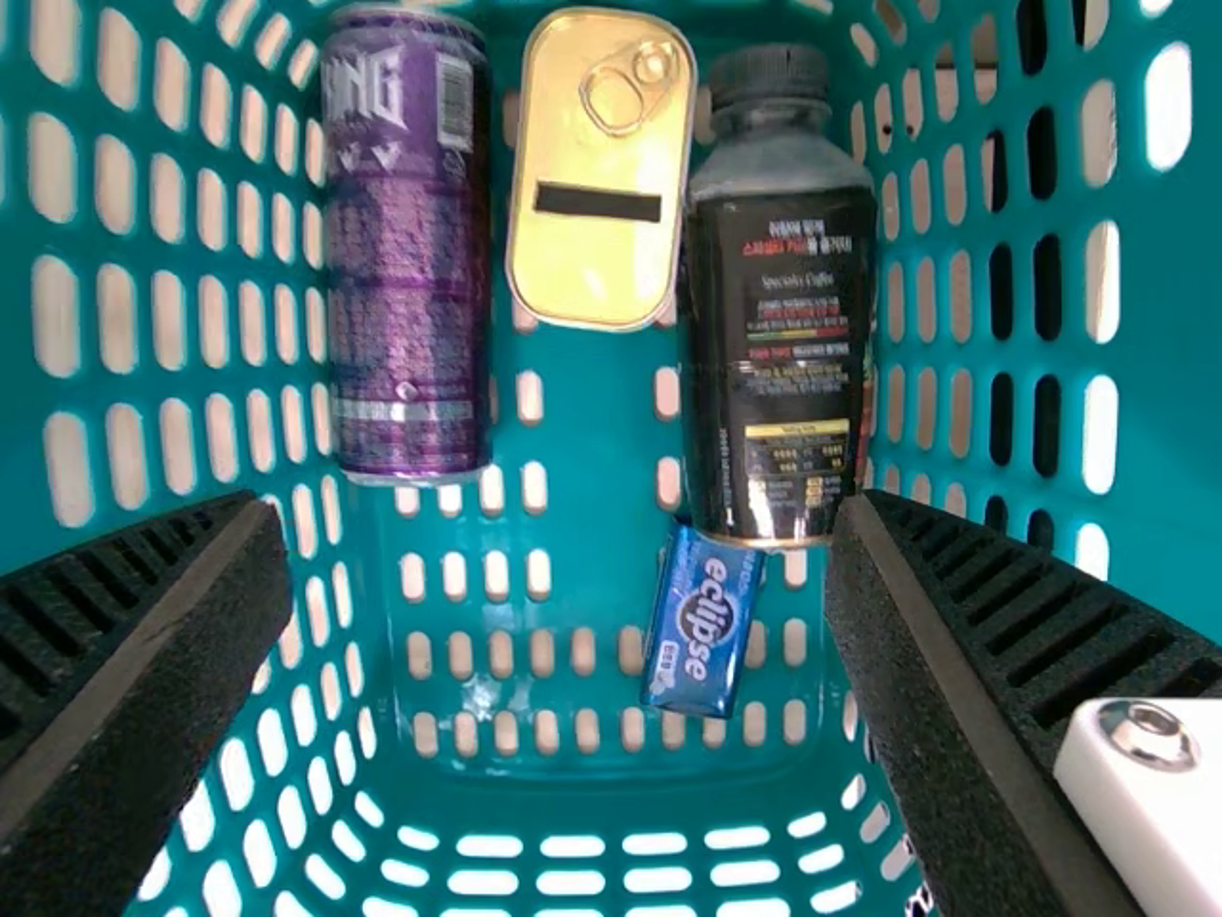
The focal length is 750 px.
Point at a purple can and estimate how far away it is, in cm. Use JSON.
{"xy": [407, 249], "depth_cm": 24.4}
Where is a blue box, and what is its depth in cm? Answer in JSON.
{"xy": [703, 621], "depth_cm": 29.7}
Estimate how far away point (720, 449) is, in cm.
25.2
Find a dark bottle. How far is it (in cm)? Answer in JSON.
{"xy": [779, 342], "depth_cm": 23.9}
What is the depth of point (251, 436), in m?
0.23
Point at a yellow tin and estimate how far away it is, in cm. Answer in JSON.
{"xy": [602, 174], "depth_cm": 24.9}
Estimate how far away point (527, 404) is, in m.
0.31
